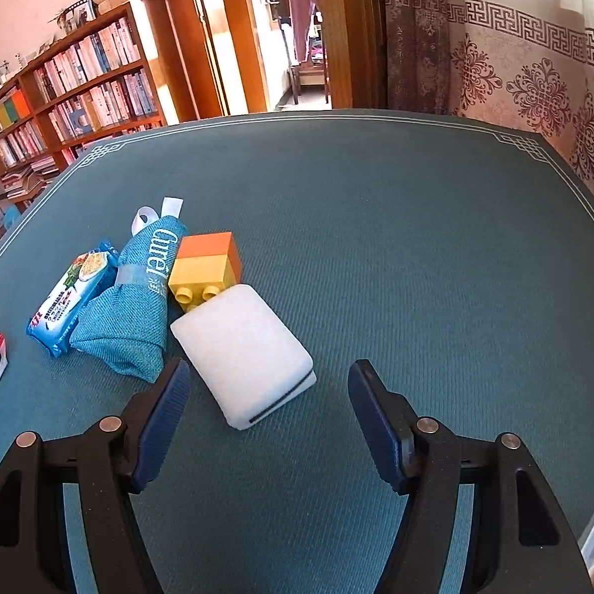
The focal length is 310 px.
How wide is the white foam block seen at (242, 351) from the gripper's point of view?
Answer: 4.3cm
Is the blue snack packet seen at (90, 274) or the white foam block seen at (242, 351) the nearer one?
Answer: The white foam block is nearer.
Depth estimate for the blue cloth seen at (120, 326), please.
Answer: About 13.8cm from the camera.
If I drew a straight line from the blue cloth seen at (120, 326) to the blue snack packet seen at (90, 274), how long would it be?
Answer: It's about 8.1cm.
